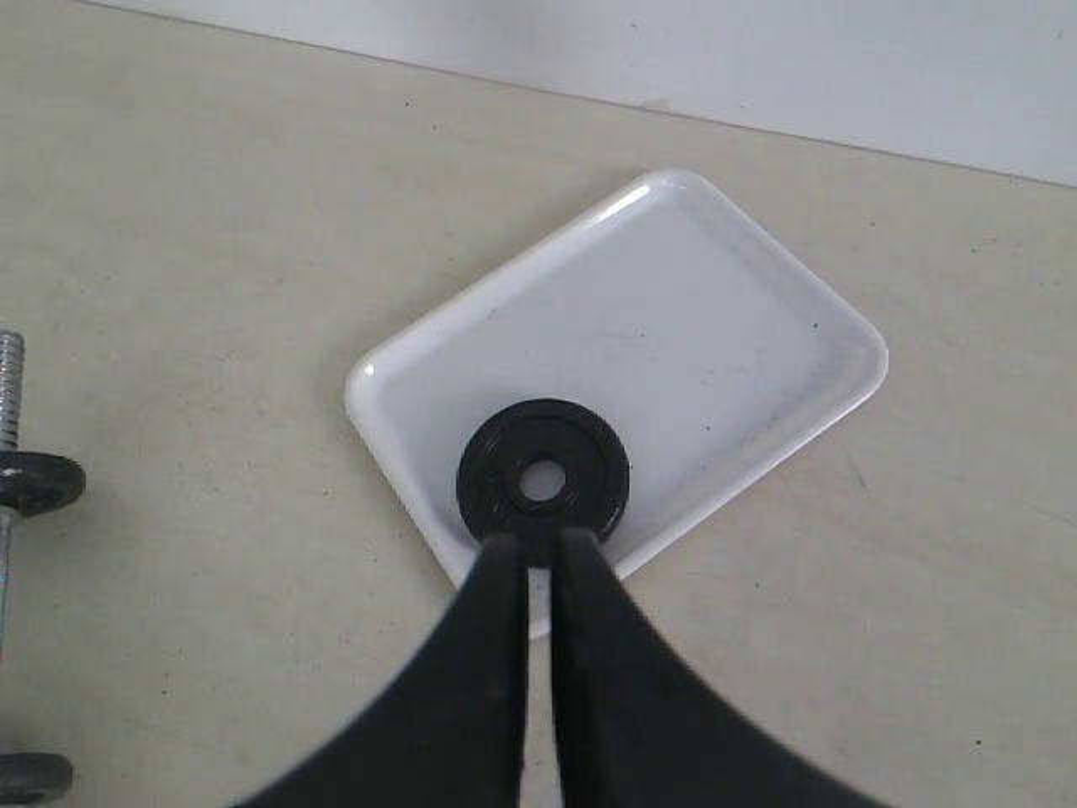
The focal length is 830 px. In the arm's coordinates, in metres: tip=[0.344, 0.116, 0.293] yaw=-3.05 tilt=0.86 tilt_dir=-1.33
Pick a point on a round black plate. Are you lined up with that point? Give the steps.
Round black plate: at (529, 433)
Going straight down, the gripper lands at: (627, 748)
Gap right in the picture ≈ -0.048 m
Gap up in the picture ≈ 0.158 m
Picture right, in the arm's axes = (cos(yaw), sin(yaw)) = (cos(-3.05), sin(-3.05)) = (-0.996, -0.091)
Picture up, in the arm's axes = (-sin(yaw), cos(yaw)) = (0.091, -0.996)
Move = gap right × picture right + gap up × picture up = -0.048 × (-0.996, -0.091) + 0.158 × (0.091, -0.996) = (0.062, -0.153) m
New position = tip + move = (0.344, 0.116) + (0.062, -0.153) = (0.406, -0.037) m
Distance to move = √(0.062² + (-0.153)²) = 0.165 m
Lined up (within 0.02 m)? 0.165 ≥ 0.02, so no
